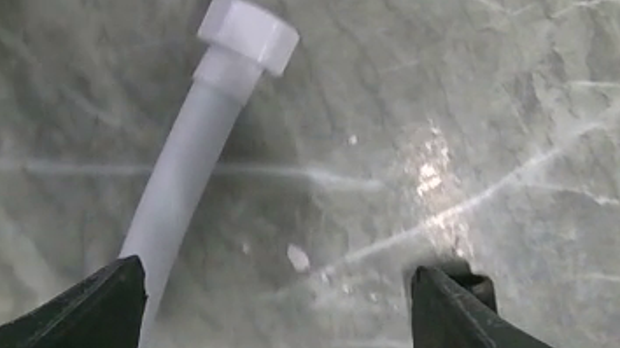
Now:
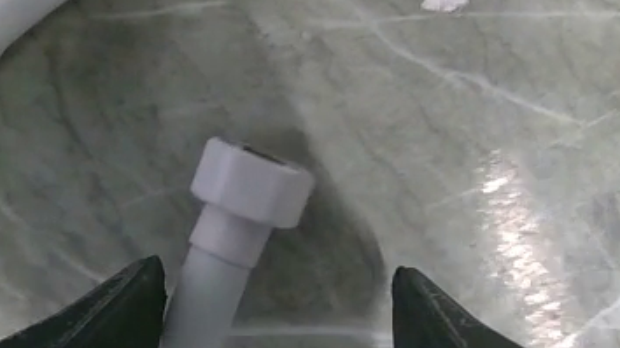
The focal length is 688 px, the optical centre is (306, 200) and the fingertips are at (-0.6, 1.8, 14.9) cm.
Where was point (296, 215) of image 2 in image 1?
[283, 64]
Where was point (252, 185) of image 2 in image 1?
[253, 33]
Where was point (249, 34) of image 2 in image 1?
out of view
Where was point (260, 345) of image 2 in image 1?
[235, 181]
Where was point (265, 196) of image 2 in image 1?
[263, 43]
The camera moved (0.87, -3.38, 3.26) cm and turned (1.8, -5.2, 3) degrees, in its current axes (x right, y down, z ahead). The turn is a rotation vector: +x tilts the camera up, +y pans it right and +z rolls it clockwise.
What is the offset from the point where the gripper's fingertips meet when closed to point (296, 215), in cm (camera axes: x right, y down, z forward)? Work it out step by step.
Same point in image 1: (283, 64)
Lens distortion: small
With the camera's turn undone = (283, 64) rotated by (-1.8, 5.2, -3) degrees = (339, 86)
Disparity in y = 86 - 215 = -129 px
Pixels from centre = 86 - 200 = -114 px
Depth = (focal length · move down - pixels from centre · move ahead) / disparity = (688 · (-3.38) - (-114) · 3.26) / (-129) = (-2325.44 - (-371.64)) / (-129) = -1953.8 / (-129) = 15.1 cm
Right of the camera = (x - centre x) · depth / focal length = (296 - 306) · 15.1 / 688 = -0.2 cm
Down from the camera = (y - centre y) · depth / focal length = (215 - 200) · 15.1 / 688 = 0.3 cm
Offset = (right, down, depth) - fingertips = (-0.2, 0.3, 15.1) - (-0.6, 1.8, 14.9) = (0.4, -1.5, 0.2) cm
Is that point where the fingertips would close? maybe
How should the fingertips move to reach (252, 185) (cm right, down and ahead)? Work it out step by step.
Same point in image 1: (253, 33)
Lens distortion: small
With the camera's turn undone = (253, 33) rotated by (-1.8, 5.2, -3) degrees = (308, 58)
Disparity in y = 58 - 185 = -127 px
Pixels from centre = 58 - 200 = -142 px
Depth = (focal length · move down - pixels from centre · move ahead) / disparity = (688 · (-3.38) - (-142) · 3.26) / (-127) = (-2325.44 - (-462.92)) / (-127) = -1862.52 / (-127) = 14.7 cm
Right of the camera = (x - centre x) · depth / focal length = (252 - 306) · 14.7 / 688 = -1.2 cm
Down from the camera = (y - centre y) · depth / focal length = (185 - 200) · 14.7 / 688 = -0.3 cm
Offset = (right, down, depth) - fingertips = (-1.2, -0.3, 14.7) - (-0.6, 1.8, 14.9) = (-0.6, -2.1, -0.2) cm
Is that point where the fingertips would close? maybe
